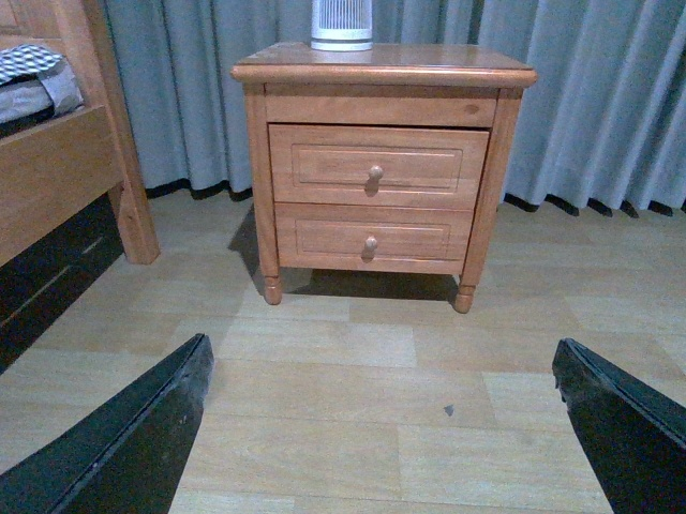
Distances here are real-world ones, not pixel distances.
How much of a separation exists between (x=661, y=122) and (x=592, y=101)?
194mm

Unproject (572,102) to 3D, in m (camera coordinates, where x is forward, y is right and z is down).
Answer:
(1.108, 0.602, -0.421)

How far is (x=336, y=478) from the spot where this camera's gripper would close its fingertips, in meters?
0.573

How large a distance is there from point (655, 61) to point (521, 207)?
50.4 cm

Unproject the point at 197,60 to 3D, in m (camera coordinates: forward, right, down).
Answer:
(1.085, -0.370, -0.518)

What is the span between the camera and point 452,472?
607 millimetres

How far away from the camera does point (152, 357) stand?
0.800 m

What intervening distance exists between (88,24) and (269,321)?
64.1 cm

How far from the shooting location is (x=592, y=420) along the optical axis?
0.087 m

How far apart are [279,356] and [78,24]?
27.40 inches

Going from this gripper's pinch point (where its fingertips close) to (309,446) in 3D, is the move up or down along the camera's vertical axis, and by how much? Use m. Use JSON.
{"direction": "down", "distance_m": 0.254}

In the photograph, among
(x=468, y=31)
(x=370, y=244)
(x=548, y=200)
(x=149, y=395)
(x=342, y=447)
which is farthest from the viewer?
(x=548, y=200)

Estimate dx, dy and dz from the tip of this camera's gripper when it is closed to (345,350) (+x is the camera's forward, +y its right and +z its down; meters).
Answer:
(0.724, -0.003, 0.147)

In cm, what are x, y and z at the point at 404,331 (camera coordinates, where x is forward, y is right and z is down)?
(87.3, 12.6, 13.9)

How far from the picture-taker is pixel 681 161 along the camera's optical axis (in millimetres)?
1181

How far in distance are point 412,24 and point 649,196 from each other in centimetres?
85.3

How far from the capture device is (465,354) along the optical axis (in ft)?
2.674

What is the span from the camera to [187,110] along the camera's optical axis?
113.5 cm

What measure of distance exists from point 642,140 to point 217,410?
122.8 centimetres

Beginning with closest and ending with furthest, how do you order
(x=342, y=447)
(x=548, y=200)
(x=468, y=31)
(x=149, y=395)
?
(x=149, y=395) → (x=342, y=447) → (x=468, y=31) → (x=548, y=200)

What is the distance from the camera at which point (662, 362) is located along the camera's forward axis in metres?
0.804

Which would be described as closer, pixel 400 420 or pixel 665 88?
pixel 400 420

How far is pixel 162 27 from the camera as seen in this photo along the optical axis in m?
1.065

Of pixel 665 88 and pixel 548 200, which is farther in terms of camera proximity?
pixel 548 200

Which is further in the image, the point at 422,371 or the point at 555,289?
the point at 555,289

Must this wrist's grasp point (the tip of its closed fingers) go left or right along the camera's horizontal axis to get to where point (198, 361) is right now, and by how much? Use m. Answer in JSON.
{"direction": "left", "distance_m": 0.040}

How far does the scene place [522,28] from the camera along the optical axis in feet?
3.283
